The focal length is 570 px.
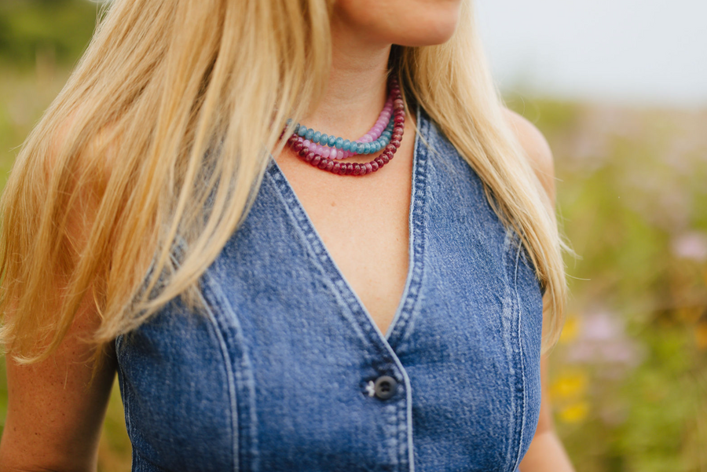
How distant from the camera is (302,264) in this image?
891 mm

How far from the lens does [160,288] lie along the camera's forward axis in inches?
33.7

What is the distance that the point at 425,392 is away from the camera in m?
0.90

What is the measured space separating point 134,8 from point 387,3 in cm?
46

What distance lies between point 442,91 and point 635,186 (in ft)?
7.28

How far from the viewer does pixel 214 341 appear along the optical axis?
840 mm

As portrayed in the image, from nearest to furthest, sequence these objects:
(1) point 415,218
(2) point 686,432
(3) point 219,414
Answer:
(3) point 219,414
(1) point 415,218
(2) point 686,432

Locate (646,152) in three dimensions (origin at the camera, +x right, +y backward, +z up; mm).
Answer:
(1691, -3297, 480)

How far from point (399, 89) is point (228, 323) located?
0.63 meters

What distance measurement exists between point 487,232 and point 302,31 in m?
0.49

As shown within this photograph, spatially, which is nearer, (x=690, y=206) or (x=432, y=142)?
(x=432, y=142)

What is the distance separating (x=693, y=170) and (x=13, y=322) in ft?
10.3

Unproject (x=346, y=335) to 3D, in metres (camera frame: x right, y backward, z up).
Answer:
(-0.01, -0.87, -0.15)

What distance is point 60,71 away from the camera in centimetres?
342

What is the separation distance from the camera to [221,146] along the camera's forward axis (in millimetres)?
924

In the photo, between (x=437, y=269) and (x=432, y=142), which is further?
(x=432, y=142)

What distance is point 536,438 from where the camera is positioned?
1.27 metres

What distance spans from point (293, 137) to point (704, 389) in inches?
80.8

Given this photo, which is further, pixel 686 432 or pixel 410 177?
pixel 686 432

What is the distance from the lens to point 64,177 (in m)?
0.92

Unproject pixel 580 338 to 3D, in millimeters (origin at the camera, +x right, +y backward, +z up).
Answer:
(895, -2258, -406)

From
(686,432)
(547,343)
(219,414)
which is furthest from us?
(686,432)

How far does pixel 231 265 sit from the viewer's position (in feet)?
2.87
